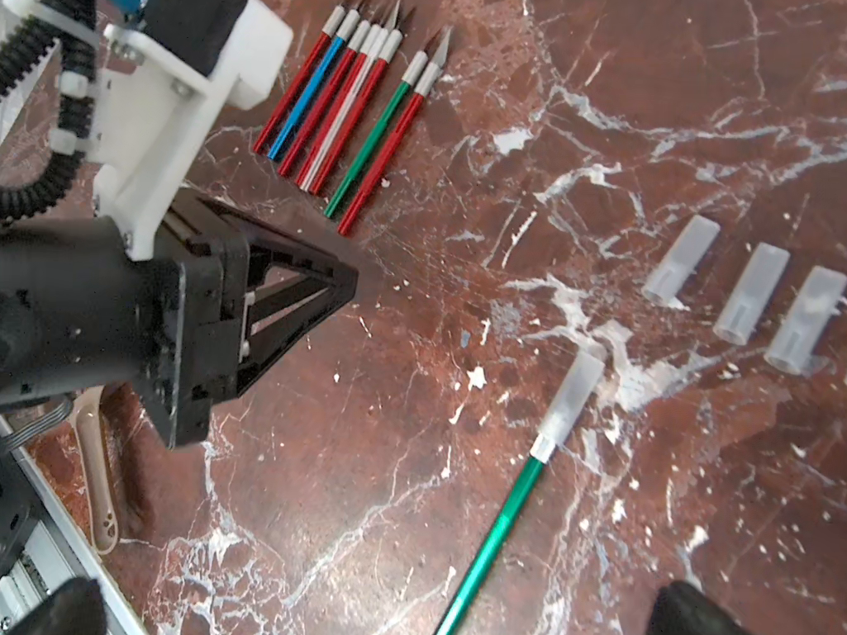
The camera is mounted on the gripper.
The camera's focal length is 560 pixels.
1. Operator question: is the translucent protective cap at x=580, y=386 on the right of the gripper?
yep
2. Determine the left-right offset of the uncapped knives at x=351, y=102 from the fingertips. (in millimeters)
15 millimeters left
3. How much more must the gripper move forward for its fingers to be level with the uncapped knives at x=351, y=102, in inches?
approximately 12.5 inches
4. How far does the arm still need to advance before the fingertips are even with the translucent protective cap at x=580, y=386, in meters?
approximately 0.141 meters
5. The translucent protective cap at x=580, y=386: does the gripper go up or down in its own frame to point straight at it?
down
